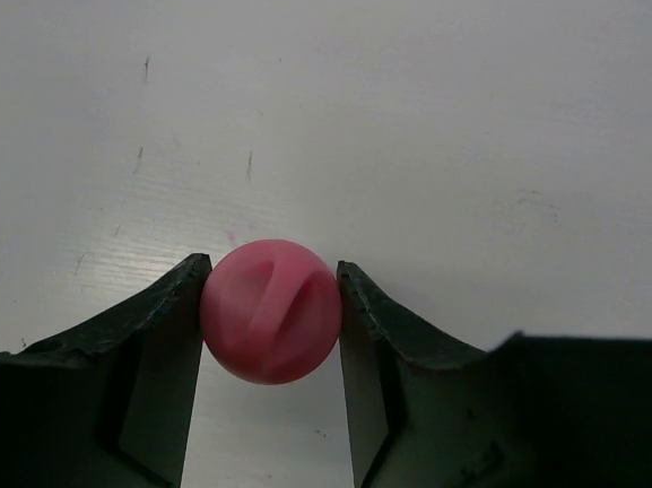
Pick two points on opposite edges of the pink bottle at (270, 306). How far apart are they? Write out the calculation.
True span ≈ 3.9 cm
Edge pixels: (270, 240), (270, 383)
Span in pixels = 383 - 240 = 143 px
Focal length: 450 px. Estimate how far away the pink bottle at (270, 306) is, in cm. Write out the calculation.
Distance = focal length · true span / span in pixels = 450 · 3.9 / 143 = 12.3 cm
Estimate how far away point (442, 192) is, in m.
0.261
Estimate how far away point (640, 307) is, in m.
0.255
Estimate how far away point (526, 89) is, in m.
0.275
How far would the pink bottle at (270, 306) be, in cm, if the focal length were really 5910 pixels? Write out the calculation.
Distance = focal length · true span / span in pixels = 5910 · 3.9 / 143 = 161.2 cm
